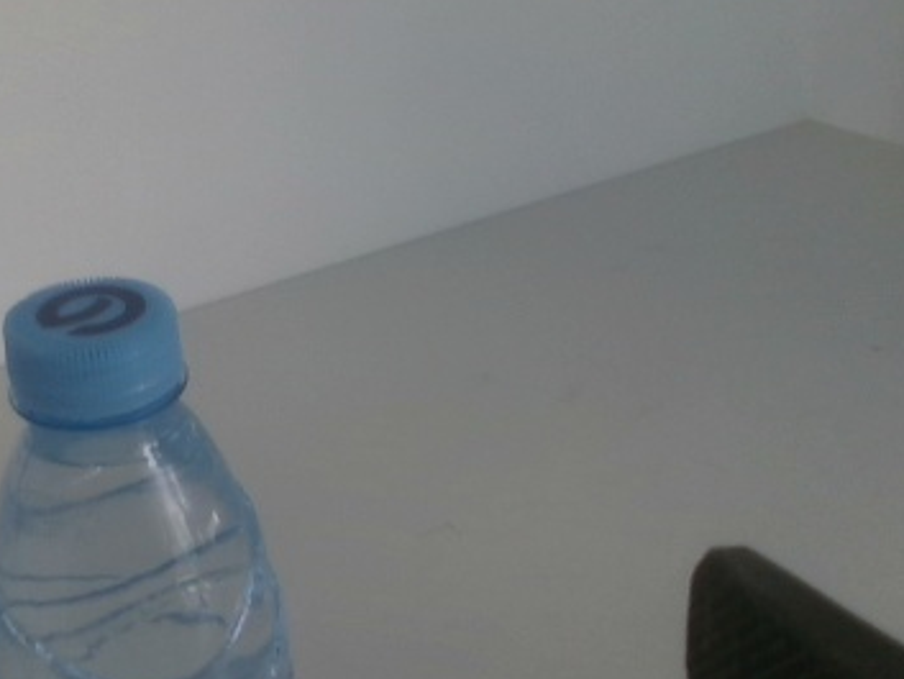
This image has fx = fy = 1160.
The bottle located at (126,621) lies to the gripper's left.
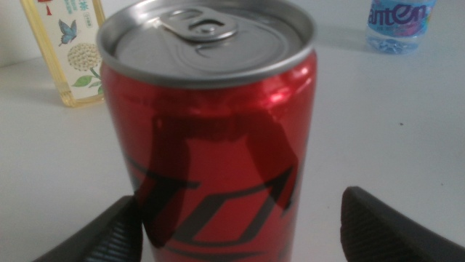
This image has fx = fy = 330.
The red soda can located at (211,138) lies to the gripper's left.
